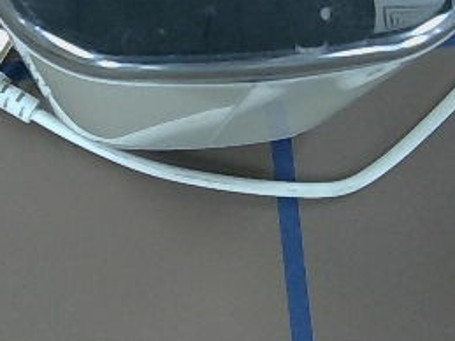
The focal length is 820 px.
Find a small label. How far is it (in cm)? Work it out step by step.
Location: (411, 7)
Edge pixels: (375, 14), (436, 14)
Apparent size = 436 − 375 = 61 px
True size ≈ 1.7 cm
Distance from the camera = focal length × true size / apparent size = 820 × 1.7 / 61 = 22.9 cm
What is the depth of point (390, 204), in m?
0.395
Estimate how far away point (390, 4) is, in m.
0.220
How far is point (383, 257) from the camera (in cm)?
39.2
